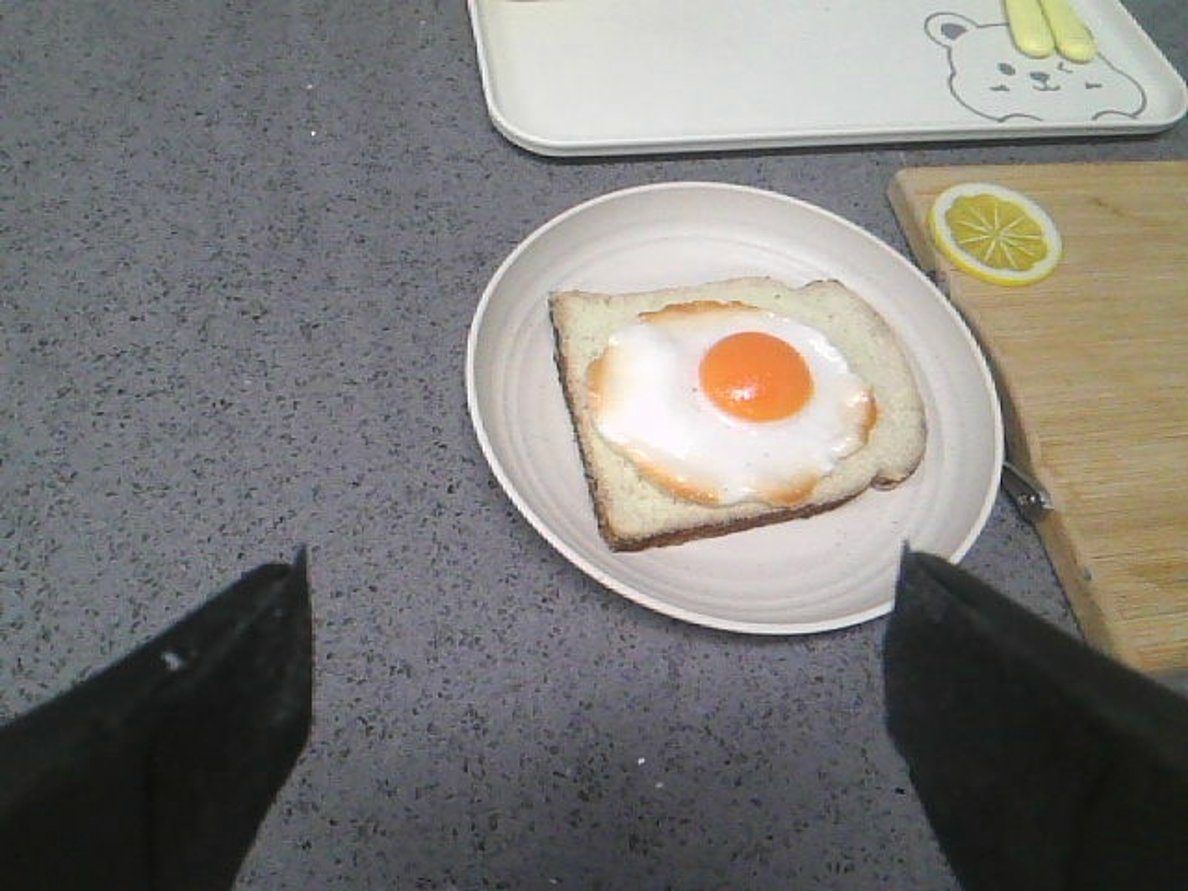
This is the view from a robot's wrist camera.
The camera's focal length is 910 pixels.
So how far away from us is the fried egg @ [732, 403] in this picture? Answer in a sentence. The distance between the lens and the fried egg @ [732, 403] is 0.326 metres.
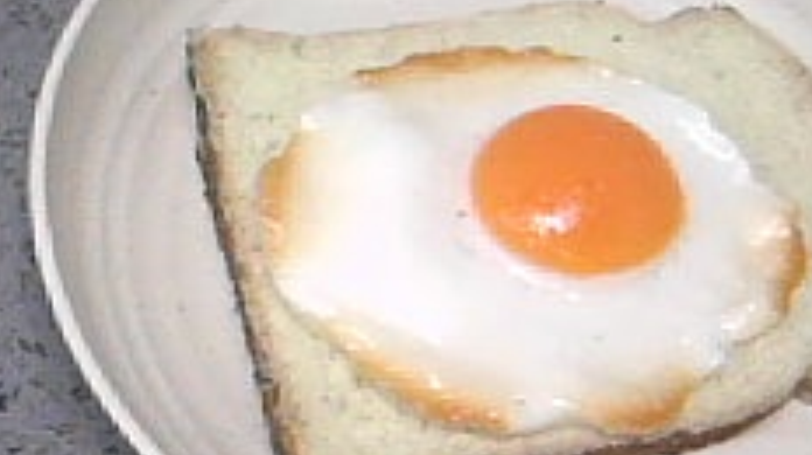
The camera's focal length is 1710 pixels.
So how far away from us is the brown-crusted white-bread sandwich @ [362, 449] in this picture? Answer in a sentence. The distance between the lens and the brown-crusted white-bread sandwich @ [362, 449] is 0.307 metres.
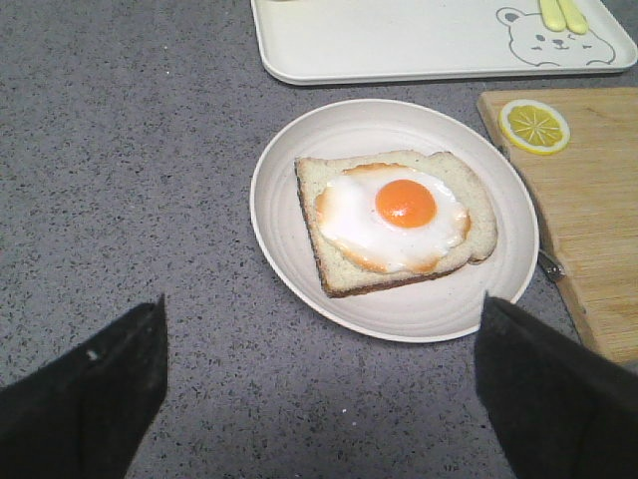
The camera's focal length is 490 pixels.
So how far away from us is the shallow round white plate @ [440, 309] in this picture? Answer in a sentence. The distance between the lens and the shallow round white plate @ [440, 309] is 0.317 metres.
